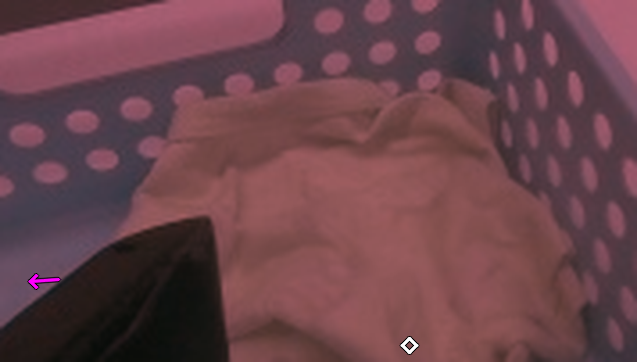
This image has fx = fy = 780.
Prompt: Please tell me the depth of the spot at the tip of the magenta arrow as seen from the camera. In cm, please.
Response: 25.1 cm from the camera.

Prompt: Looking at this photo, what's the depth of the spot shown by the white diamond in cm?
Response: That's 19.0 cm.

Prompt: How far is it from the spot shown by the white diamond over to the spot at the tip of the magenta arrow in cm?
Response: Roughly 12.2 cm.

